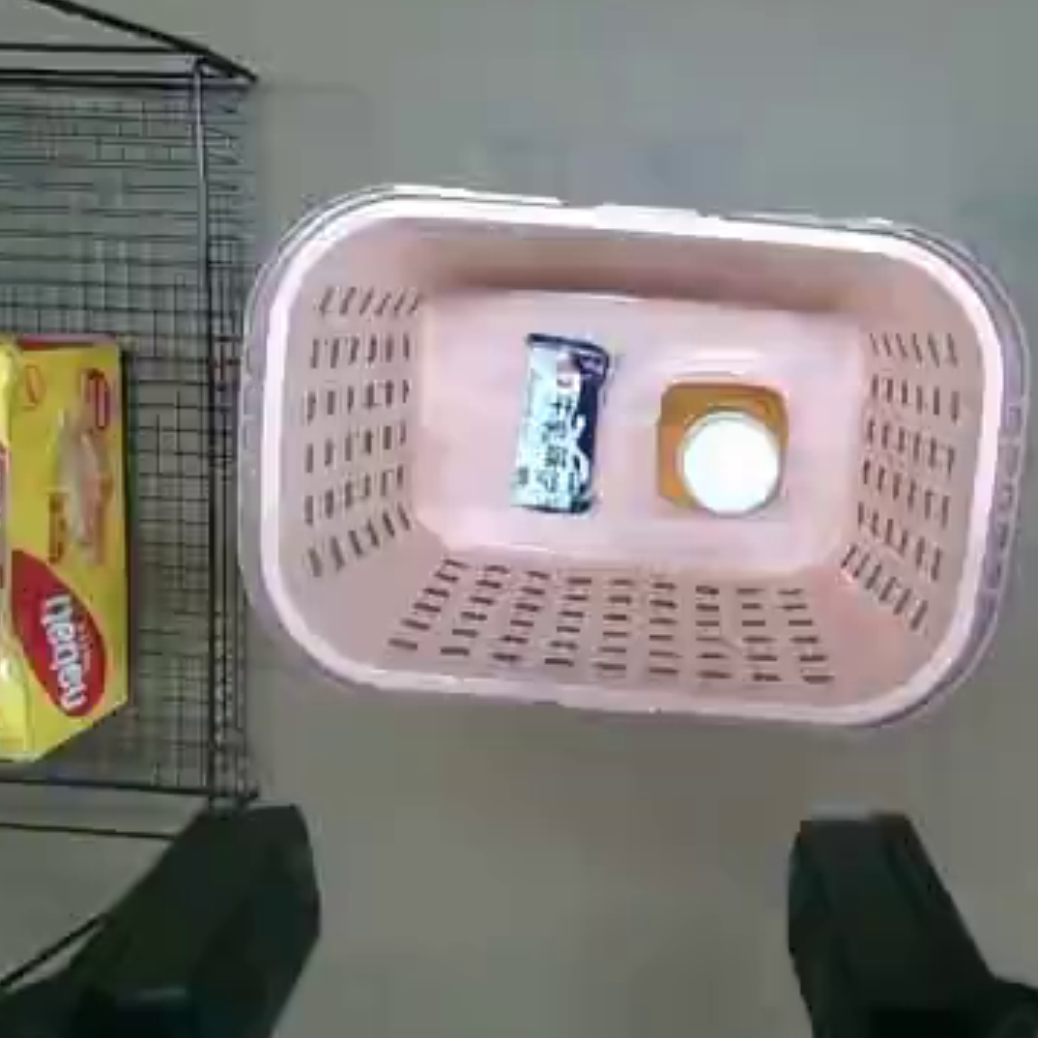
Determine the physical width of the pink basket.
Somewhere near 19.6 cm.
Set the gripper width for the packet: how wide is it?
3.9 cm, roughly.
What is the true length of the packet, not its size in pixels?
9.1 cm, roughly.
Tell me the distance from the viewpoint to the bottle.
I'd estimate 43.6 cm.
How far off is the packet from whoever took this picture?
Roughly 57.6 cm.
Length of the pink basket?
29.8 cm end to end.
